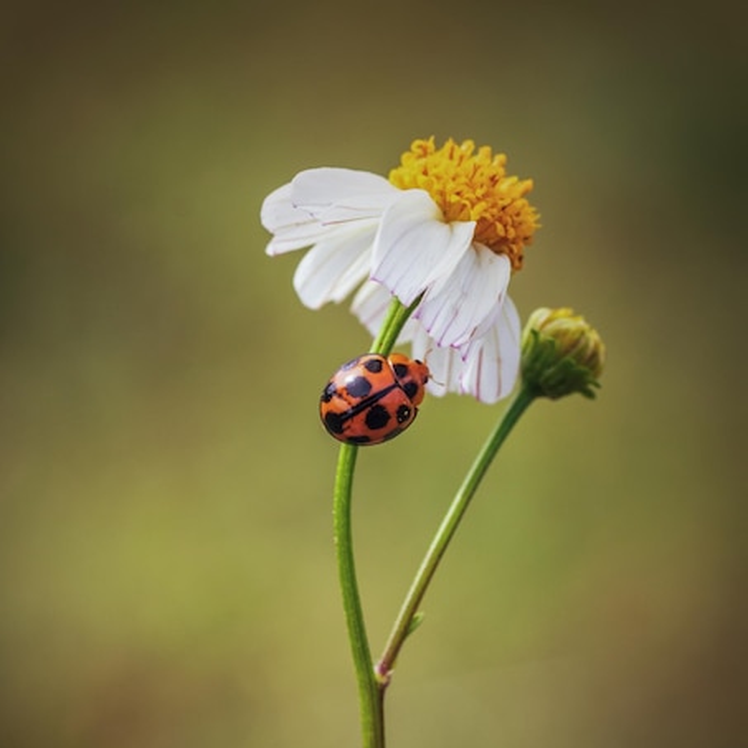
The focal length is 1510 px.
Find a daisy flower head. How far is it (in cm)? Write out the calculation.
Position in the image: (416, 255)
Edge pixels: (298, 175), (519, 331)
Span in pixels = √((519 - 298)² + (331 - 175)²) = 271 px
True span ≈ 1.5 cm
Distance = focal length · true span / span in pixels = 1510 · 1.5 / 271 = 8.4 cm
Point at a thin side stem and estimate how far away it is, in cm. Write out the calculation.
Position in the image: (448, 535)
Edge pixels: (378, 677), (520, 390)
Span in pixels = √((520 - 378)² + (677 - 390)²) = 320 px
True span ≈ 1.7 cm
Distance = focal length · true span / span in pixels = 1510 · 1.7 / 320 = 8.0 cm
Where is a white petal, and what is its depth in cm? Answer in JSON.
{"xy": [416, 245], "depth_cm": 7.8}
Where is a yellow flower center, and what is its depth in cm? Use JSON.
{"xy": [473, 192], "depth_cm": 8.1}
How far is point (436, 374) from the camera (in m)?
0.09
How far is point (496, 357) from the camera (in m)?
0.09
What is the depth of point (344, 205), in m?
0.08
